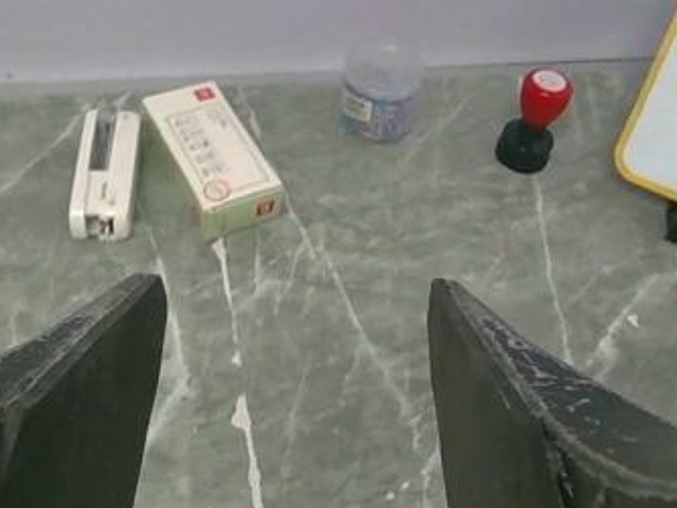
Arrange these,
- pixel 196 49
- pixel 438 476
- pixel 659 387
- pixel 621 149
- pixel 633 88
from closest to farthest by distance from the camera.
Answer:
pixel 438 476 → pixel 659 387 → pixel 621 149 → pixel 196 49 → pixel 633 88

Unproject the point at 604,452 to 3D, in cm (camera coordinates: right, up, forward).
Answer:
(2.4, -1.8, 7.3)

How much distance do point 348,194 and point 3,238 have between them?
23.3 centimetres

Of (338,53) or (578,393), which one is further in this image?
(338,53)

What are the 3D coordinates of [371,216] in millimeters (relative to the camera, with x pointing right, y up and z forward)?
(22, 27, 557)

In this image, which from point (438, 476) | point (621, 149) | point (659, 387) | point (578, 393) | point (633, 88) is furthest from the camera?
point (633, 88)

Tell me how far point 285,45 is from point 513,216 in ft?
0.767

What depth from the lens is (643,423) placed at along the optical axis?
8.3 centimetres

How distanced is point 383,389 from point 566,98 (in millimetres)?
246

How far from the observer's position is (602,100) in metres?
0.673

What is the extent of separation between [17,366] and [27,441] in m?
0.015

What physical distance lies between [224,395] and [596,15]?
473mm

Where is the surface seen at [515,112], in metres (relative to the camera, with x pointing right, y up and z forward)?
(0.145, 0.116, 0.648)

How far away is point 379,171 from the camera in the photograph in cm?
58.4

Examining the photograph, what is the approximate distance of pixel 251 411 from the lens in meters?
0.452

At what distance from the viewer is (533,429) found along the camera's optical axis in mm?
80

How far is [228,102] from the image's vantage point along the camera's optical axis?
0.614 metres

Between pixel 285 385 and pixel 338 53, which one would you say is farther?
pixel 338 53

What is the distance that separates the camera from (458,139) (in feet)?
2.027

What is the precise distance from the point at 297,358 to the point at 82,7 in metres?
0.313

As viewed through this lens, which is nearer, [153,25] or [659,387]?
[659,387]

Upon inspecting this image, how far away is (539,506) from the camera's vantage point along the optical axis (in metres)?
0.074

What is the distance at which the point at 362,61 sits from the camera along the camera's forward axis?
0.580 meters
